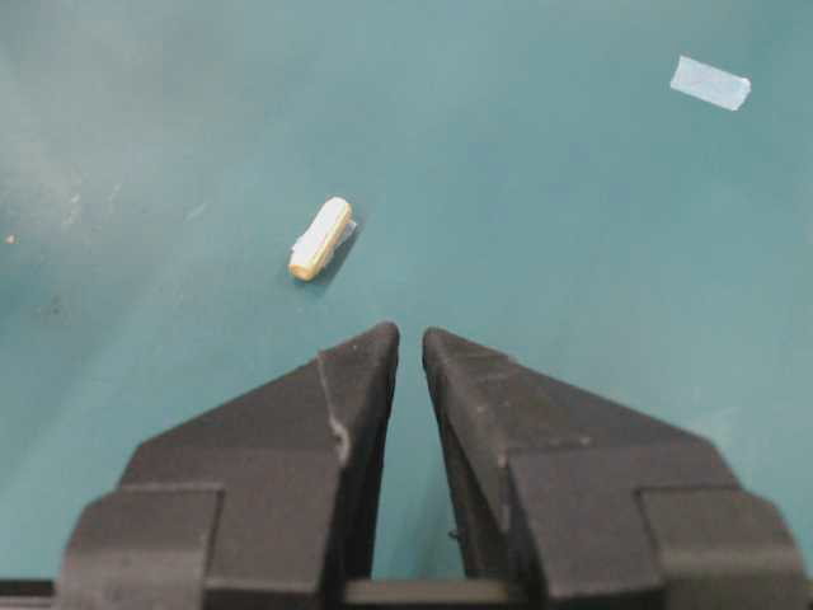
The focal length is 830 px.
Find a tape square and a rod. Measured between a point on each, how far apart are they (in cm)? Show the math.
Tape square: at (709, 81), depth ≈ 27.5 cm
Rod: at (322, 239), depth ≈ 20.6 cm
Offset in the image plane ≈ 13.6 cm
Depth offset = 27.5 − 20.6 = 6.9 cm
Distance = √(offset in the image plane² + depth offset²) = √(13.6² + 6.9²) = 15.3 cm
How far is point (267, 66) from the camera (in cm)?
23.8
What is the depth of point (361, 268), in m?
0.211
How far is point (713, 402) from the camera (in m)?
0.213
